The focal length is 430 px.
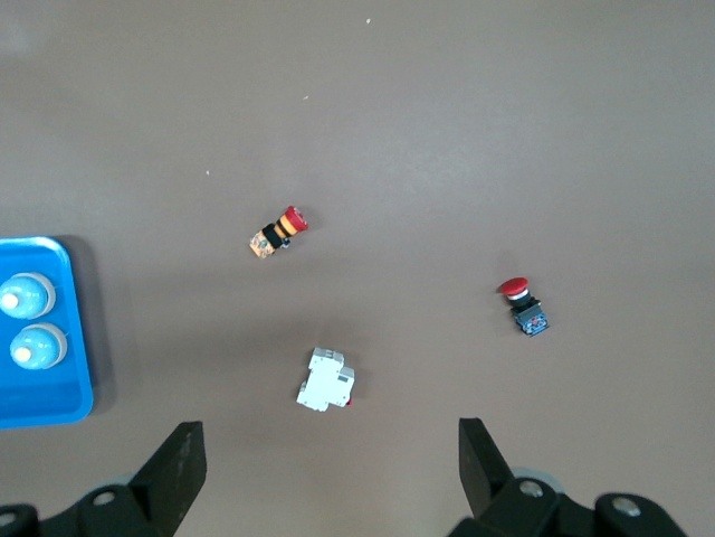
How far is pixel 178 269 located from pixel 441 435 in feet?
1.494

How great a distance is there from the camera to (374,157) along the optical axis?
0.587 meters

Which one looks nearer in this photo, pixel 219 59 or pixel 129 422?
pixel 219 59

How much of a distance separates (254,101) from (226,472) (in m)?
0.541

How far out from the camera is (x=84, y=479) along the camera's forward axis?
25.54 inches

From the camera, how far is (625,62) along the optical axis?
573 mm

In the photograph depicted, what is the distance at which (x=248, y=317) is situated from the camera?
617 millimetres

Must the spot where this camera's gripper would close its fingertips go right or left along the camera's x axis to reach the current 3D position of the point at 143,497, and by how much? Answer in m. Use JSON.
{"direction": "left", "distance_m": 0.046}

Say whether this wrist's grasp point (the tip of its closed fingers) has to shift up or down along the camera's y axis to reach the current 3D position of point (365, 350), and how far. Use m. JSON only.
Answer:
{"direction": "down", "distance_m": 0.057}

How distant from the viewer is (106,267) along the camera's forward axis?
1.979 feet

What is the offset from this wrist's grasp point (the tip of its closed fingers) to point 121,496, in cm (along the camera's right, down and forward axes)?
(-4.8, -0.5, -5.9)

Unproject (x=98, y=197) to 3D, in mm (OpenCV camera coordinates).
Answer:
(-359, -100, 589)

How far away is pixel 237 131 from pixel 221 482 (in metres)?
0.517

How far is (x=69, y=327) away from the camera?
0.582 meters

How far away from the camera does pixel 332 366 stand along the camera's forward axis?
0.594 meters

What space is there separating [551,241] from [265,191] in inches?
15.94

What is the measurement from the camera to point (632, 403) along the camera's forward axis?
0.644 meters

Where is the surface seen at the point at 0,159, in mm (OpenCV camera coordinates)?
(-486, -150, 580)

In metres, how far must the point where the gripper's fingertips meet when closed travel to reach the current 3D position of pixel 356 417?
0.504

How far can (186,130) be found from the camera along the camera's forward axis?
0.578m

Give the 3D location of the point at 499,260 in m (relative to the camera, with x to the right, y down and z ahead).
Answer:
(0.197, -0.014, 0.610)

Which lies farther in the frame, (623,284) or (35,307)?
(623,284)

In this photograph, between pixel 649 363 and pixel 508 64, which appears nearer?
pixel 508 64

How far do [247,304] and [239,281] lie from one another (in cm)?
3.5

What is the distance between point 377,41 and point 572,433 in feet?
2.067
